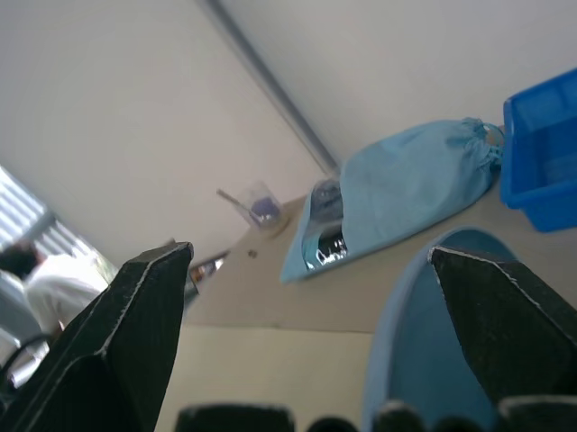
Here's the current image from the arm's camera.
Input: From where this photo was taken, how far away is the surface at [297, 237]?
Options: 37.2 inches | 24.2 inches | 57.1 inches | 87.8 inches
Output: 24.2 inches
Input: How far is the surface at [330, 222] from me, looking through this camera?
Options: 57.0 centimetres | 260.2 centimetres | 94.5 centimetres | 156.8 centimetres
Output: 57.0 centimetres
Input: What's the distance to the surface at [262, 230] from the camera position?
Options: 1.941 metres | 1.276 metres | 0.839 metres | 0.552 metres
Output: 0.839 metres
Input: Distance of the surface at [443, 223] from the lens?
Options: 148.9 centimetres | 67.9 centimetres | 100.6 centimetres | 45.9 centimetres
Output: 45.9 centimetres
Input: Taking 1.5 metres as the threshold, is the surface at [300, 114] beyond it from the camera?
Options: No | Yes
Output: No
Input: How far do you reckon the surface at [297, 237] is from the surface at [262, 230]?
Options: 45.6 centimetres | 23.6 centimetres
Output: 23.6 centimetres
